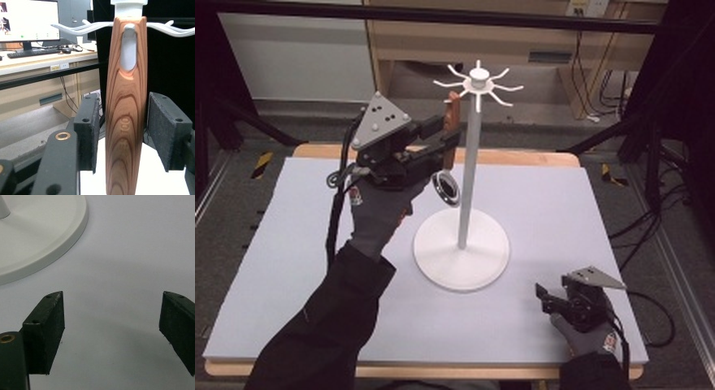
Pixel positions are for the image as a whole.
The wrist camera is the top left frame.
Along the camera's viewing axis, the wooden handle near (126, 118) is 10 centimetres out.
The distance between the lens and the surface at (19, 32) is 150 centimetres.
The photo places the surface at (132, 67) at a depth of 9 centimetres.
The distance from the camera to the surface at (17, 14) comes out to 145 centimetres.
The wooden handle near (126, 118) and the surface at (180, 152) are 3 centimetres apart.
